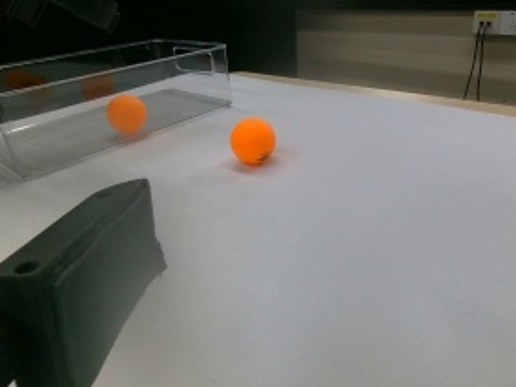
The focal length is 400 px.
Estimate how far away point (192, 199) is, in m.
0.30
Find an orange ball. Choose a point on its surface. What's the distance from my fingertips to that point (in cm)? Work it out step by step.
Where the fingertips would meet: at (333, 190), depth: about 11.2 cm
Orange ball: at (252, 135), depth: about 33.4 cm
Forward = object depth - fingertip depth = 33.4 - 11.2 = 22.2 cm
Right of the fingertips: about -5.0 cm
Down from the fingertips: about -3.3 cm
Distance = sqrt(forward^2 + right^2 + down^2) = sqrt(22.2^2 + (-5.0)^2 + (-3.3)^2) = 23.0 cm
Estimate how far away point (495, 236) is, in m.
0.24
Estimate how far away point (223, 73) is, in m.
0.49
